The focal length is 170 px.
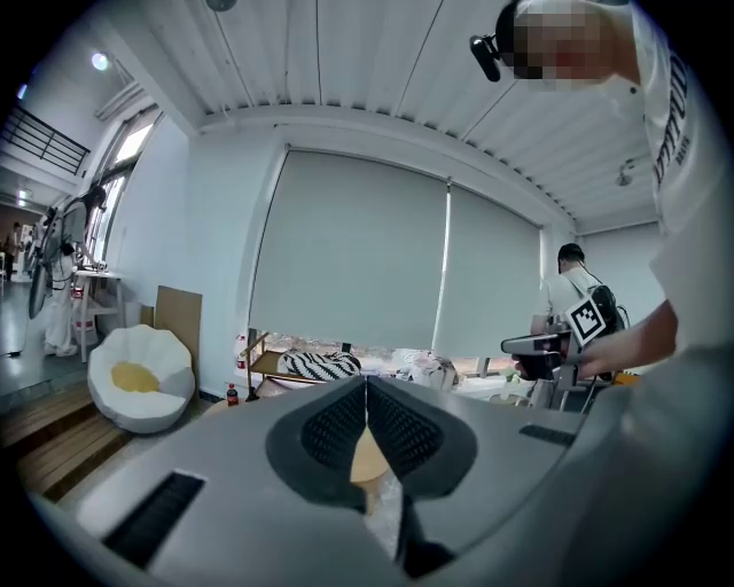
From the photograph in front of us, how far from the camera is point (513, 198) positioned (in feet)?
5.325

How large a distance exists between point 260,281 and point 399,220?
4.457ft

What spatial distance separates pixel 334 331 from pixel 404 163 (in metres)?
1.785

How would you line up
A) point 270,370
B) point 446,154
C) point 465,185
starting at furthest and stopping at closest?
1. point 465,185
2. point 446,154
3. point 270,370

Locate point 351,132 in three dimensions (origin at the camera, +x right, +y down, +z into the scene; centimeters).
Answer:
(-12.9, -146.9, 126.1)

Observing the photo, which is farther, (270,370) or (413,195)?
(413,195)

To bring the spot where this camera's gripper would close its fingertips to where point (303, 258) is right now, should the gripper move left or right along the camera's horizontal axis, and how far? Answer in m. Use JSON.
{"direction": "left", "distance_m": 0.536}

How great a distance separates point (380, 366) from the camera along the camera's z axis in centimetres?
163.2

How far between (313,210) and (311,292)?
0.733m

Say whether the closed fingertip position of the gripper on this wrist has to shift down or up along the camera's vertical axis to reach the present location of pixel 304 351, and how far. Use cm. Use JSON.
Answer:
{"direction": "down", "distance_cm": 37.2}

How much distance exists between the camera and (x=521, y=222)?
1.778 metres

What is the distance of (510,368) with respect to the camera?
1159 millimetres

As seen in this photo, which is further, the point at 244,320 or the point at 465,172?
the point at 465,172

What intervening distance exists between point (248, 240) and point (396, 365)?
1.797m

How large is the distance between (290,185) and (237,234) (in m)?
0.669

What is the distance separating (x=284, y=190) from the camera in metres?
1.384

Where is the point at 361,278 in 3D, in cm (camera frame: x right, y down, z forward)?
(-3.2, -11.3, 147.6)

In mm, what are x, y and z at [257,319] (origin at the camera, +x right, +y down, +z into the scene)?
(-942, 247, 1358)

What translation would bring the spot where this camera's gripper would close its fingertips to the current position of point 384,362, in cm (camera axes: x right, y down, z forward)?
(19.4, 70.2, 162.1)

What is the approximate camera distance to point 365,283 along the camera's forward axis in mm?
1480

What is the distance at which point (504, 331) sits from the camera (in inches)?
67.17

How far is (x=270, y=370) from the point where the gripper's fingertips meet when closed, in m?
1.074

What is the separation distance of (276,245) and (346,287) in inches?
28.06

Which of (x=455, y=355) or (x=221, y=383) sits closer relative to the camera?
(x=221, y=383)

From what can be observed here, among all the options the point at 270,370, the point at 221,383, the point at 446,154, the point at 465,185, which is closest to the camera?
the point at 270,370

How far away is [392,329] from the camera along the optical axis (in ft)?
4.977

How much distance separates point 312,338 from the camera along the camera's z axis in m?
1.419
